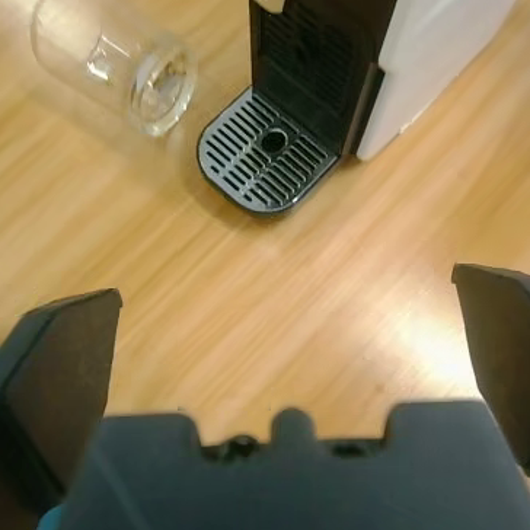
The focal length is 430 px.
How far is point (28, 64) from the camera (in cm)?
33.1
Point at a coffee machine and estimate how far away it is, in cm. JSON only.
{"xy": [366, 40], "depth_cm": 21.2}
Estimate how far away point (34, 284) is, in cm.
29.7
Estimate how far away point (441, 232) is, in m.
0.324
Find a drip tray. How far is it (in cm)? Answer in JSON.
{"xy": [259, 156], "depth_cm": 30.0}
